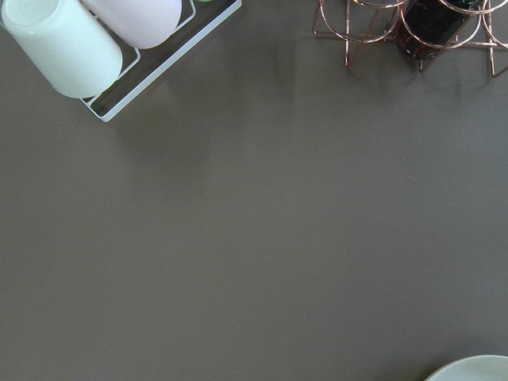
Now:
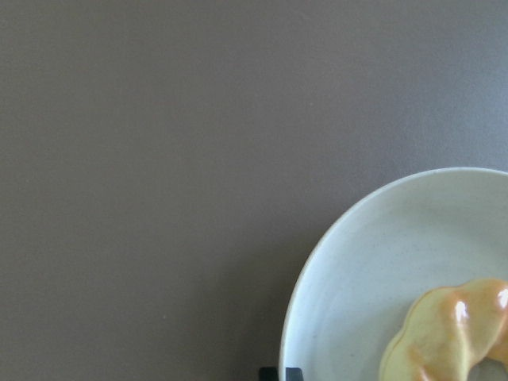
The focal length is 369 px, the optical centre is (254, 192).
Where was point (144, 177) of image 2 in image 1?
[350, 325]
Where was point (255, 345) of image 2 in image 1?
out of view
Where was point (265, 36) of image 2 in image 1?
[408, 261]
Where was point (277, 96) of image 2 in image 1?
[411, 292]
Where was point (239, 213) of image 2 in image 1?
[388, 346]
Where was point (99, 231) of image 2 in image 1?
[331, 346]
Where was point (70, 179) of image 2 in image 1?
[321, 323]
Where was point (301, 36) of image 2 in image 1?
[426, 261]
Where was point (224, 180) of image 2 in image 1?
[383, 330]
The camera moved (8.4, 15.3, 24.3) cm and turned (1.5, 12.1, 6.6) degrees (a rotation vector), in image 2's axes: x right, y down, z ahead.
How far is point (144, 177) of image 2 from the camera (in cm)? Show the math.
Same point in image 1: (350, 325)
Lens distortion: small
Without the rotation = (350, 325) rotated by (-1.5, -12.1, -6.6) degrees = (285, 324)
Shift in y = 324 − 177 = 147 px
Pixels from centre = 324 − 192 = 132 px
Depth = (focal length × move down − pixels from centre × move ahead) ÷ shift = (369 × 15.3 − 132 × 24.3) ÷ 147 = (5645.7 − 3207.6) ÷ 147 = 2438.1 ÷ 147 = 16.6 cm
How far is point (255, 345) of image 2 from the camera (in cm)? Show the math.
Same point in image 1: out of view, so can't triangulate
Estimated depth ≈ 16.2 cm
